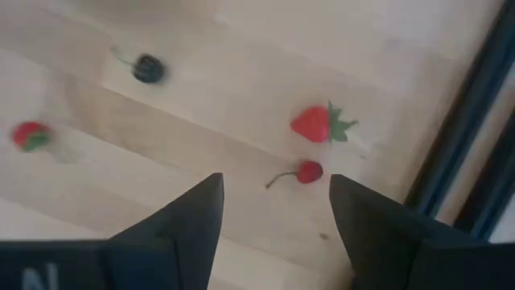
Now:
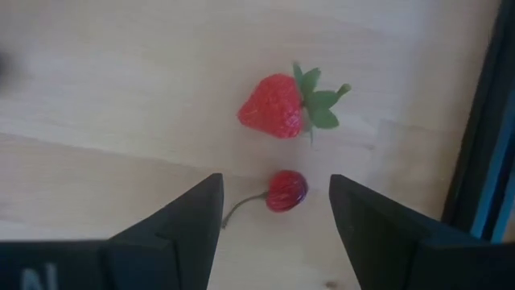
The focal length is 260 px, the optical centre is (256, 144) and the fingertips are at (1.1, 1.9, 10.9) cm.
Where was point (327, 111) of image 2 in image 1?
[342, 132]
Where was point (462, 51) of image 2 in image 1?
[434, 109]
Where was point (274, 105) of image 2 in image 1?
[314, 123]
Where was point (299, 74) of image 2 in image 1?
[331, 108]
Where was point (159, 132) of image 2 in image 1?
[241, 124]
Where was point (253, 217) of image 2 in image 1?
[287, 185]
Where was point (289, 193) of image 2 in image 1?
[311, 174]
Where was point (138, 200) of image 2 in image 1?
[220, 160]
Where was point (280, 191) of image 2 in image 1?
[306, 172]
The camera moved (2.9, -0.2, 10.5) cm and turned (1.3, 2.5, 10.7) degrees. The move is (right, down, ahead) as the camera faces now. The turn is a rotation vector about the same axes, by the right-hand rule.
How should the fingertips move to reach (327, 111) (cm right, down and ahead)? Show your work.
Match in image 1: (342, 132)
Lens distortion: small, but the point shifts too little to triangulate reliably
Depth ≈ 14.0 cm
Right of the camera = (x - centre x) · depth / focal length = (327 - 256) · 14.0 / 260 = 3.8 cm
Down from the camera = (y - centre y) · depth / focal length = (111 - 144) · 14.0 / 260 = -1.8 cm
Offset = (right, down, depth) - fingertips = (3.8, -1.8, 14.0) - (1.1, 1.9, 10.9) = (2.7, -3.7, 3.1) cm
If I closed now, would that point be between the fingertips? no
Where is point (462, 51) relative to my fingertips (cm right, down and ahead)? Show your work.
Match in image 1: (434, 109)
Lens distortion: small
Without the rotation = (434, 109) rotated by (-1.3, -2.5, -10.7) degrees = (409, 85)
Parallax in x = 409 - 462 = -53 px
Pixels from centre = 409 - 256 = 153 px
Depth = (focal length · move right - pixels from centre · move ahead) / parallax = (260 · 2.9 - 153 · 10.5) / (-53) = (754 - 1606.5) / (-53) = -852.5 / (-53) = 16.1 cm
Right of the camera ≈ 12.9 cm
Down from the camera ≈ -5.8 cm
Offset = (right, down, depth) - fingertips = (12.9, -5.8, 16.1) - (1.1, 1.9, 10.9) = (11.8, -7.7, 5.2) cm
If I closed now, would that point be between the fingertips? no
